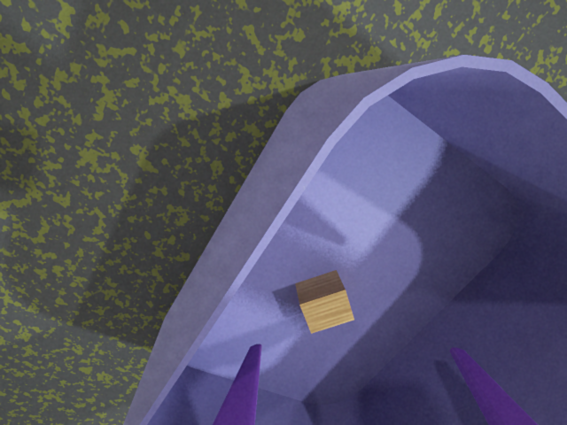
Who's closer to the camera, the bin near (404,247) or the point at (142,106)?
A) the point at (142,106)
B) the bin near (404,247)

A

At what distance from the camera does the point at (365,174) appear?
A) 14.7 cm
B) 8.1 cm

A

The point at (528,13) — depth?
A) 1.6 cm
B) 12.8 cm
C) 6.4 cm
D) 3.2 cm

B

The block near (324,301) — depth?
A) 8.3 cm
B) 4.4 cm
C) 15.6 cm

C

